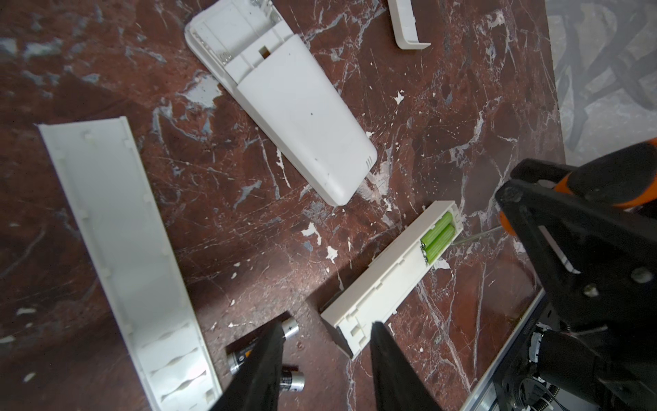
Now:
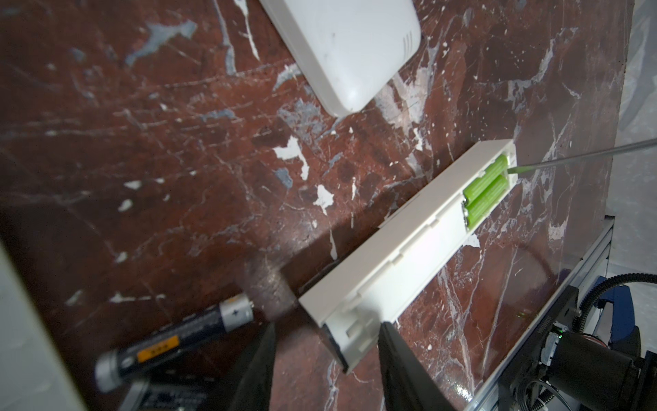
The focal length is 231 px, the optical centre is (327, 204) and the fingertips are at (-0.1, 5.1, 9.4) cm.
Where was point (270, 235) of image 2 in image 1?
[303, 280]
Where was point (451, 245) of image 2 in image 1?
[417, 273]
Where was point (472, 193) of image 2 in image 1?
[427, 240]
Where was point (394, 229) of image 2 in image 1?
[377, 267]
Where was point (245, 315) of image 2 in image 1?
[295, 329]
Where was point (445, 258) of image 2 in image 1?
[414, 282]
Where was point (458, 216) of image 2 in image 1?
[419, 256]
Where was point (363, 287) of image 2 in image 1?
[358, 304]
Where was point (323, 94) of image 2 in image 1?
[325, 197]
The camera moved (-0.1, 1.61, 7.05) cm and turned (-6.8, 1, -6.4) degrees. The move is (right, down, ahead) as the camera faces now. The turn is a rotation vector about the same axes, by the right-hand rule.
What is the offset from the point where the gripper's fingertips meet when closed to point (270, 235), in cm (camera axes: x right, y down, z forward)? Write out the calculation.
Same point in image 1: (303, 280)
Lens distortion: small
Without the rotation = (303, 280) rotated by (6.8, -1, 6.4) degrees = (293, 248)
Disparity in x = 293 - 270 = 23 px
Pixels from centre = 293 - 327 = -34 px
Depth = (focal length * move right - pixels from centre * move ahead) / disparity = (231 * (-0.1) - (-34) * 7.05) / 23 = (-23.1 - (-239.7)) / 23 = 216.6 / 23 = 9.4 cm
Right of the camera = (x - centre x) * depth / focal length = (270 - 327) * 9.4 / 231 = -2.3 cm
Down from the camera = (y - centre y) * depth / focal length = (235 - 204) * 9.4 / 231 = 1.3 cm
From the fingertips = (right, down, depth) - fingertips = (-2.3, 1.3, 9.4) - (-0.1, 5.1, 9.4) = (-2.2, -3.8, 0.0) cm
Between the fingers? no
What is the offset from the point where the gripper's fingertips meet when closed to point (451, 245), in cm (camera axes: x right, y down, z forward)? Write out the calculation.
Same point in image 1: (417, 273)
Lens distortion: small
Without the rotation = (417, 273) rotated by (6.8, -1, 6.4) degrees = (403, 253)
Disparity in x = 403 - 451 = -48 px
Pixels from centre = 403 - 327 = 76 px
Depth = (focal length * move right - pixels from centre * move ahead) / disparity = (231 * (-0.1) - 76 * 7.05) / (-48) = (-23.1 - 535.8) / (-48) = -558.9 / (-48) = 11.6 cm
Right of the camera: about 6.3 cm
Down from the camera: about 1.9 cm
From the fingertips = (right, down, depth) - fingertips = (6.3, 1.9, 11.6) - (-0.1, 5.1, 9.4) = (6.4, -3.2, 2.2) cm
Between the fingers? no
